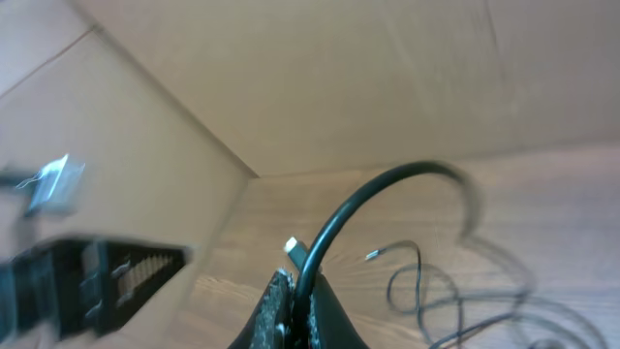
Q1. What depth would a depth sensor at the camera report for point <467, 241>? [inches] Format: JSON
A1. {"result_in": 22.7}

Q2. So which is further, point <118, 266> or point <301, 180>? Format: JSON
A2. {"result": "point <301, 180>"}

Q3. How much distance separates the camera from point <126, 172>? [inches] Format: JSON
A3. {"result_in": 35.2}

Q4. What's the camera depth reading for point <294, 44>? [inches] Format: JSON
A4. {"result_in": 24.4}

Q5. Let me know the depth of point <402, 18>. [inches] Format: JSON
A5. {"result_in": 19.7}

